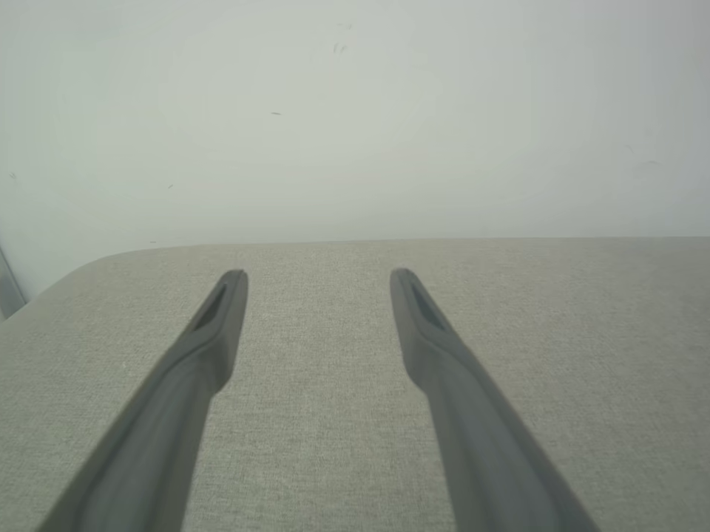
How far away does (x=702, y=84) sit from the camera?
576 mm

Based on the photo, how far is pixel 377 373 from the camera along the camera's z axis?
0.926 feet

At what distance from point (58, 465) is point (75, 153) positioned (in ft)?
1.98

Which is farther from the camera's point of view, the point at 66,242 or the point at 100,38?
the point at 66,242

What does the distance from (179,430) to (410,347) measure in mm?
52

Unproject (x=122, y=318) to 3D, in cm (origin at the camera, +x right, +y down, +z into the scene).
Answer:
(-23.6, 5.3, 35.1)

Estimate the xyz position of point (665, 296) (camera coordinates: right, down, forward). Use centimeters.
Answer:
(31.0, 3.1, 36.7)

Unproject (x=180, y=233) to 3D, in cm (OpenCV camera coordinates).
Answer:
(-34.1, -6.3, 68.6)

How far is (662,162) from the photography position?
63.7 centimetres

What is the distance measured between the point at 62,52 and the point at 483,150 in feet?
2.35

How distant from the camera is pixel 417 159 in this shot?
24.54 inches

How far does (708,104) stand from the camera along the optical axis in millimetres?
591

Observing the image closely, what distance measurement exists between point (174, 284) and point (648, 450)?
1.445 feet

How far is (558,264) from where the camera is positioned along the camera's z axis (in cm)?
43.1

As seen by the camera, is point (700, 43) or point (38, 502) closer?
point (38, 502)

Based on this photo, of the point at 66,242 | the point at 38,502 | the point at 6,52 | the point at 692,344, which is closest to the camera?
the point at 38,502

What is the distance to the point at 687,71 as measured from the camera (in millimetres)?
567

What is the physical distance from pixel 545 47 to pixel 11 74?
0.88 metres

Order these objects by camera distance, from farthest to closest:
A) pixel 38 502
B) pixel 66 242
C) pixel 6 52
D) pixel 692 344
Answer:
pixel 66 242 → pixel 6 52 → pixel 692 344 → pixel 38 502

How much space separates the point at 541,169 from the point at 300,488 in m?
0.63

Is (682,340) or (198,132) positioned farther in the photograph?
(198,132)

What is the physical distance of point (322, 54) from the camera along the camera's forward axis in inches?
21.52

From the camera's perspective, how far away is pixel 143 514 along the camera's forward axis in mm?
54
